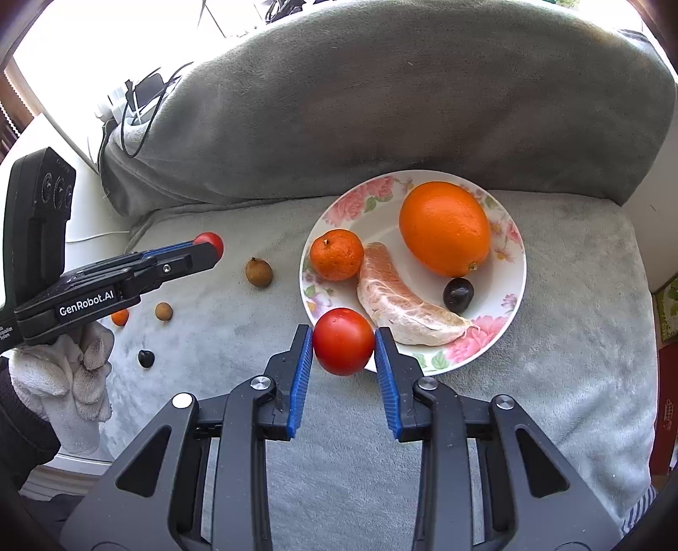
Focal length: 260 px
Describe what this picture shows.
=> Two robotic grippers are working over a grey plush surface, with a floral plate of fruit in the middle and a few small round items scattered to the left.
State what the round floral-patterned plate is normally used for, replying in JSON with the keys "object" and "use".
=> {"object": "plate", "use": "holding and serving food"}
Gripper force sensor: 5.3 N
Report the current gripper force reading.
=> 5.3 N
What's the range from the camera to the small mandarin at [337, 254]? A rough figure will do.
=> 19 centimeters
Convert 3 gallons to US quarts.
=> Three US gallons equal 12 US quarts.
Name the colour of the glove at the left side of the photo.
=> Light grey
